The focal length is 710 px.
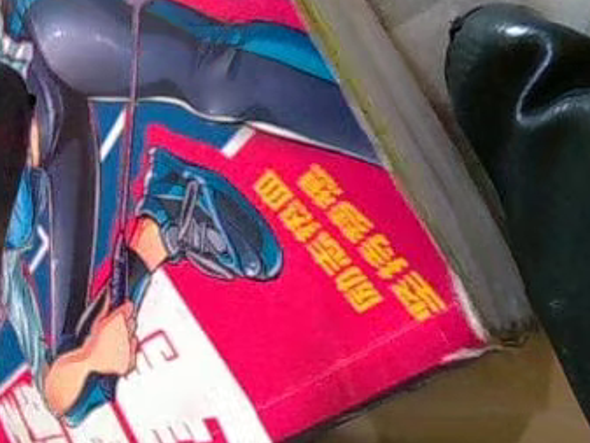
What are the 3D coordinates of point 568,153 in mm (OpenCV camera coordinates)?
(29, -7, 75)

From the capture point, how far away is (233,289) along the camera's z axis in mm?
126

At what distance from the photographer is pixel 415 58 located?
110 millimetres

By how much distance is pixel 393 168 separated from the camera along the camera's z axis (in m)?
0.098

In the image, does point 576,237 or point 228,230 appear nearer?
point 576,237

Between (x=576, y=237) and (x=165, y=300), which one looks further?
(x=165, y=300)

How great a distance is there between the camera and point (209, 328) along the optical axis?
132 millimetres

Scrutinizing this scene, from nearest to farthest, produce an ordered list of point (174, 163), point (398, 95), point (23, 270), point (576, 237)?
point (576, 237)
point (398, 95)
point (174, 163)
point (23, 270)

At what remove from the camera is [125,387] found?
0.516ft

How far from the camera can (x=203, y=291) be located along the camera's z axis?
0.436 ft

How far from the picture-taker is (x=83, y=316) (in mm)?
169

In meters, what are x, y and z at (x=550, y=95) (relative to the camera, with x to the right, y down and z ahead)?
(0.027, -0.014, 0.077)

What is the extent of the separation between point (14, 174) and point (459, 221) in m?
0.059

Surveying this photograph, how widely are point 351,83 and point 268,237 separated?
3.1 centimetres

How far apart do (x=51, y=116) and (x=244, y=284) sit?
7.5cm

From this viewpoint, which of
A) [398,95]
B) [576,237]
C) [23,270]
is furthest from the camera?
[23,270]

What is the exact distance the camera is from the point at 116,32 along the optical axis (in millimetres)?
142

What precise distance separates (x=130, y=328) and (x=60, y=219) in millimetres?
37

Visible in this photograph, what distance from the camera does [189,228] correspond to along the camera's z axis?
134 mm

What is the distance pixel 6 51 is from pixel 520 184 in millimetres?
149

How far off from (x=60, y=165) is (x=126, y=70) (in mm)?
38

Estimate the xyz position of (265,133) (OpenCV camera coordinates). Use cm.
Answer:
(-0.5, -1.4, 11.5)

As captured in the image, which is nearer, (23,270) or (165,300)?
(165,300)
